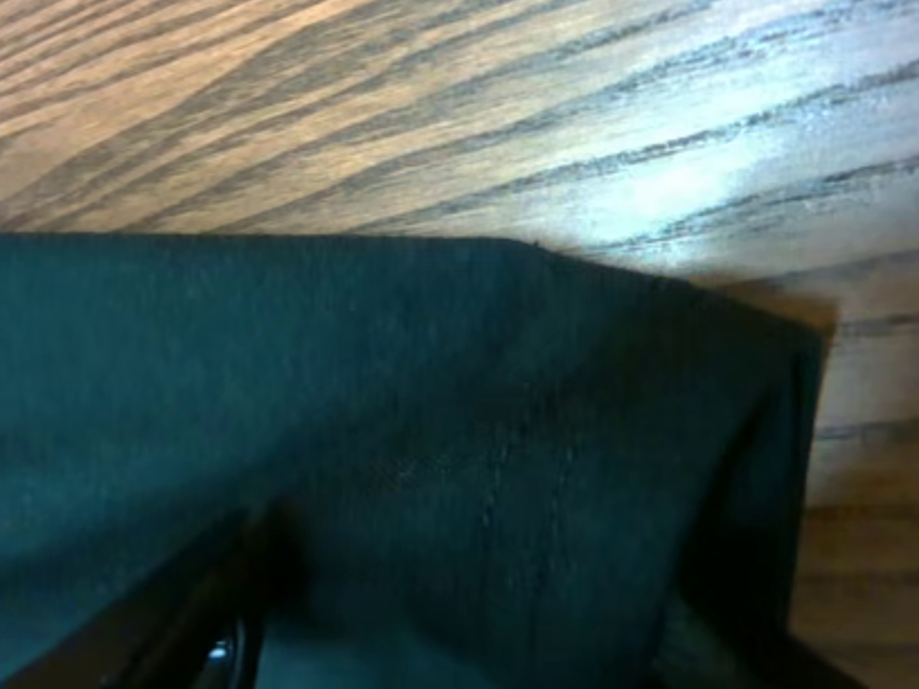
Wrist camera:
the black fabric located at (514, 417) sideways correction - Right: 12 millimeters.
